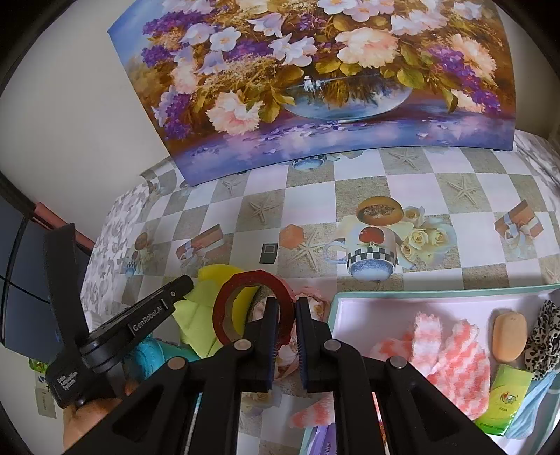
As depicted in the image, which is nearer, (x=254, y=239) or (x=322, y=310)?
(x=322, y=310)

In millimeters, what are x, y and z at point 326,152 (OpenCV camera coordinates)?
(61, -135, 284)

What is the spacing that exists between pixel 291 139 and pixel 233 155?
0.10 m

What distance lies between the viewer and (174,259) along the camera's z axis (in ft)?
1.02

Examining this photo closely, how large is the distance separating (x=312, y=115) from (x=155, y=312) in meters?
0.28

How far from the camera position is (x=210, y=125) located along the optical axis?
27.7 cm

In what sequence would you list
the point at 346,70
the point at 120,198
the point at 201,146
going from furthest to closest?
the point at 120,198
the point at 201,146
the point at 346,70

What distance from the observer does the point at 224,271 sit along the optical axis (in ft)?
0.75

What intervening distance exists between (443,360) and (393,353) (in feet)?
0.13

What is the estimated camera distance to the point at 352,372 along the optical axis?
6.3 centimetres

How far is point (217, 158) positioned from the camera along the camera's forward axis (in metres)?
0.32

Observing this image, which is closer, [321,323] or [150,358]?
[321,323]

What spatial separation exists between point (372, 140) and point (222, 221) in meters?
0.24

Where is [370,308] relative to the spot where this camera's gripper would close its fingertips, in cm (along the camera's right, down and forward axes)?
(7.8, 1.9, 5.0)

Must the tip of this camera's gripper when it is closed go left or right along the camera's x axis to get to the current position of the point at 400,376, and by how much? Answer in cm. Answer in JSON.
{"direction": "right", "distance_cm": 4.1}

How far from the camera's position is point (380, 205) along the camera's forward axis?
0.730ft

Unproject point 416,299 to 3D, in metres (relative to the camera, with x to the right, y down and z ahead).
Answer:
(0.116, 0.046, 0.158)

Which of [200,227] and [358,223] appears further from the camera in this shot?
[200,227]

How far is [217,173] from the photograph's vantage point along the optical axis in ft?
1.14

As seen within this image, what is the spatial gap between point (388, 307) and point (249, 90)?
30.4cm

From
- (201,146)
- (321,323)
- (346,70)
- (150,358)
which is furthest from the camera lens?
(201,146)

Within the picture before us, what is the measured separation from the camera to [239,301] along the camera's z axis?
0.22 m

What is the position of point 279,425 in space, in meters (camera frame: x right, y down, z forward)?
(-0.004, 0.179, 0.161)

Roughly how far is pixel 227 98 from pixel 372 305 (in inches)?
12.29

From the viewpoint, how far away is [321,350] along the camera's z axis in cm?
7.8

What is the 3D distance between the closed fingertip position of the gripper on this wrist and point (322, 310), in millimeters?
74

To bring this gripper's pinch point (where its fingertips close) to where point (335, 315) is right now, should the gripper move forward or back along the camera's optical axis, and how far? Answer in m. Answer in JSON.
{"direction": "forward", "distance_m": 0.045}
